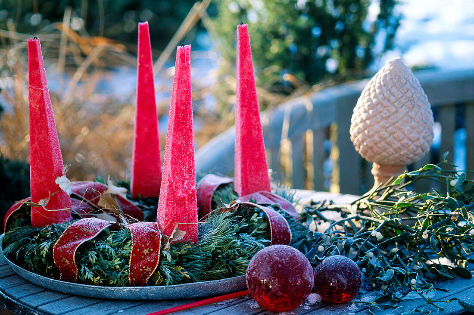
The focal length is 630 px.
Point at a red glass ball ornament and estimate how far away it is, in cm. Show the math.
Location: (279, 278)
Edge pixels: (253, 257), (306, 298)
Size in pixels = √((306 − 253)² + (298 − 257)²) = 67 px
Actual size ≈ 7.9 cm
Distance from the camera = focal length × actual size ÷ size in pixels = 630 × 7.9 ÷ 67 = 74.3 cm
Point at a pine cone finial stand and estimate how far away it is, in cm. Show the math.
Location: (392, 122)
Edge pixels: (385, 182), (397, 57)
Size in pixels = √((397 − 385)² + (182 − 57)²) = 126 px
Actual size ≈ 19.3 cm
Distance from the camera = focal length × actual size ÷ size in pixels = 630 × 19.3 ÷ 126 = 96.5 cm
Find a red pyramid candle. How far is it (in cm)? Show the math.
Location: (179, 156)
Edge pixels: (182, 238), (183, 47)
Size in pixels = √((183 − 182)² + (238 − 47)²) = 191 px
Actual size ≈ 25.1 cm
Distance from the camera = focal length × actual size ÷ size in pixels = 630 × 25.1 ÷ 191 = 82.8 cm
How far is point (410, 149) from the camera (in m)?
0.962
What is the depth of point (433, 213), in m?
0.875
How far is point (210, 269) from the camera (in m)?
0.814
